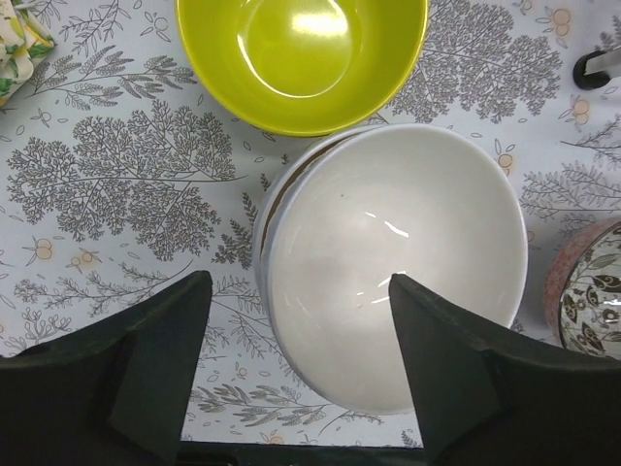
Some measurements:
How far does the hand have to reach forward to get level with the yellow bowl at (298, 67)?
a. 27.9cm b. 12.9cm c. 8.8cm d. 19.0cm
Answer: b
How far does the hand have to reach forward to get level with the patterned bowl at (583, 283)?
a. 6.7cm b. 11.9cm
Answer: a
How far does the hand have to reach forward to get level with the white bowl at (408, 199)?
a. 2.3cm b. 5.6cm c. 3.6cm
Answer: b
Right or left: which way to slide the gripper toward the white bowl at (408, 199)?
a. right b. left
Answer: a
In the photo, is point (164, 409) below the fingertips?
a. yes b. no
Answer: a
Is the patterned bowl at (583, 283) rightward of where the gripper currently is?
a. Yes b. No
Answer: a
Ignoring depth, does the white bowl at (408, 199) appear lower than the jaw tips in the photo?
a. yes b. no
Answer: b
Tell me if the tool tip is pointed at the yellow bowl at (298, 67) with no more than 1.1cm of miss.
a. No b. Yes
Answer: a
